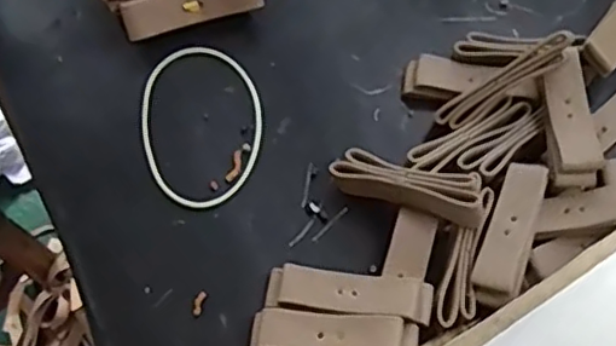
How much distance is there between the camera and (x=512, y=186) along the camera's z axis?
32.3cm

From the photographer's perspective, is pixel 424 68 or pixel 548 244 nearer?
pixel 548 244

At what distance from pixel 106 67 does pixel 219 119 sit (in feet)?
0.20

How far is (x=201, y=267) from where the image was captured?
0.33 metres

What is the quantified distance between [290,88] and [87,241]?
0.12 m

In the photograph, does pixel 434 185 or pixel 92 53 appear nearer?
pixel 434 185

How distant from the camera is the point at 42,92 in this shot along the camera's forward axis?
366mm

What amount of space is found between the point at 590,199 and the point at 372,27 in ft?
0.44

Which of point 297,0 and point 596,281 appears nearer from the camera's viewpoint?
point 596,281

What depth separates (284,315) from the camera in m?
0.30

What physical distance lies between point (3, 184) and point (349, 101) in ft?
2.79

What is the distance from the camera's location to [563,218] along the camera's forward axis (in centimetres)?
32.1

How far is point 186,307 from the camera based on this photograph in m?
0.32

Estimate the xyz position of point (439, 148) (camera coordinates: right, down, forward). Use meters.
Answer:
(0.059, -0.011, 0.334)

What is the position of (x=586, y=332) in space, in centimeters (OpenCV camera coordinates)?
(10.2, 5.8, 27.2)

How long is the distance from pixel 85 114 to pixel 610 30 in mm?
252

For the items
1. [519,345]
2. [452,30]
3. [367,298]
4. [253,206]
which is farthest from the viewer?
[452,30]

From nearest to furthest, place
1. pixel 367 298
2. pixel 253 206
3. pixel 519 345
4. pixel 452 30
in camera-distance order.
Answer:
pixel 519 345 → pixel 367 298 → pixel 253 206 → pixel 452 30

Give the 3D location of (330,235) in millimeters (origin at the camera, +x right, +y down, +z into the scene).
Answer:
(10, 28, 338)

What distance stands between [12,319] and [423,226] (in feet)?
2.80

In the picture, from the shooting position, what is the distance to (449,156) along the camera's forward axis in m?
0.33

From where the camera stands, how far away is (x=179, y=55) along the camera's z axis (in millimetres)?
366

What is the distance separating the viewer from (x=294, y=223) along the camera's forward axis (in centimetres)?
33.7
